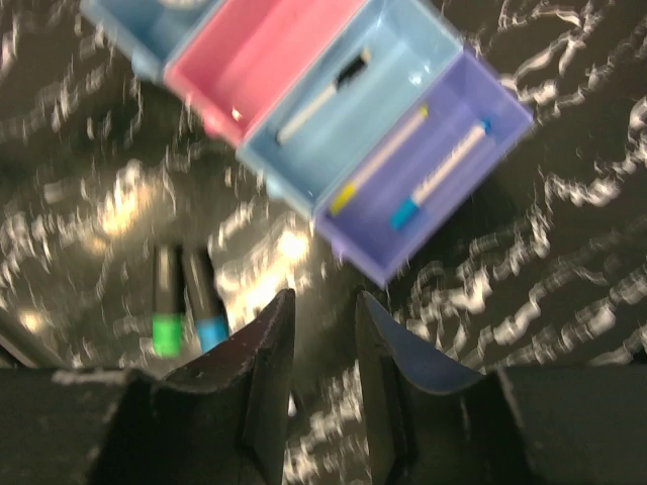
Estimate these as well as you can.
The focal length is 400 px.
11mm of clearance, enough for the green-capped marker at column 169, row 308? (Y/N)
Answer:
N
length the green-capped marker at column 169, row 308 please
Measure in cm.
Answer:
About 10.9cm.
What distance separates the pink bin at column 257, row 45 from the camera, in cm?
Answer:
Depth: 34.9cm.
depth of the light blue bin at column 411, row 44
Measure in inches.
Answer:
Somewhere near 13.4in.
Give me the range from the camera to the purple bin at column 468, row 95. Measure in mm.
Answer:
Approximately 335mm.
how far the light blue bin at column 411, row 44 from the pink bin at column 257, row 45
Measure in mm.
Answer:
Roughly 136mm in a straight line.
